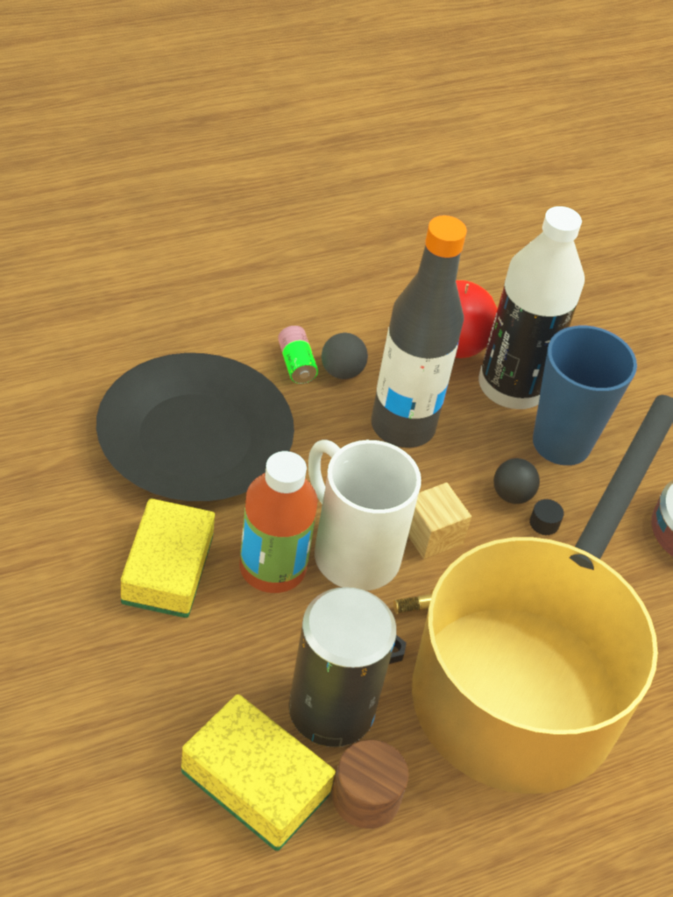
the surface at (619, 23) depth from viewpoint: 1754 millimetres.
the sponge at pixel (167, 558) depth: 1114 millimetres.
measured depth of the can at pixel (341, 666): 970 millimetres.
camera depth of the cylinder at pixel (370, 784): 1000 millimetres.
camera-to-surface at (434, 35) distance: 1690 millimetres.
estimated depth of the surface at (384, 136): 1552 millimetres.
